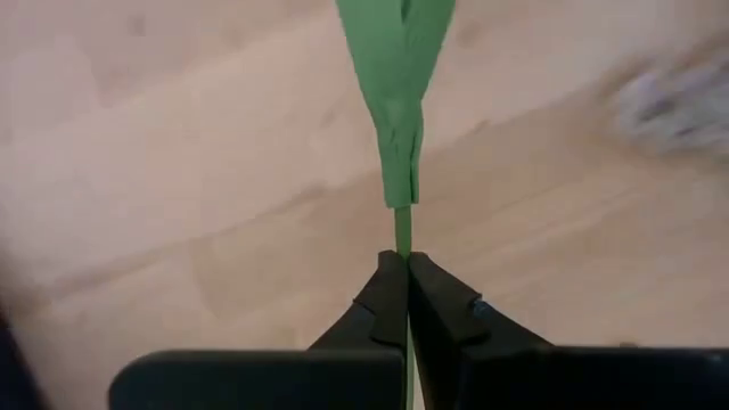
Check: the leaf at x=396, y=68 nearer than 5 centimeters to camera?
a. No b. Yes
a
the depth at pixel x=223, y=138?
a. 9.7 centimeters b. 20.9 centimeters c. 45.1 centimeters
b
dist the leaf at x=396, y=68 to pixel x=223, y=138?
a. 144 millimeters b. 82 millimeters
a
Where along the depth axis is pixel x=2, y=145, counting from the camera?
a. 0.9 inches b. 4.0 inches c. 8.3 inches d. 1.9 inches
c
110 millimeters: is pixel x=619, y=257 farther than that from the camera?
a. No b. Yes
b
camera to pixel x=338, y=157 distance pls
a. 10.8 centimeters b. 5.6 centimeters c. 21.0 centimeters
c
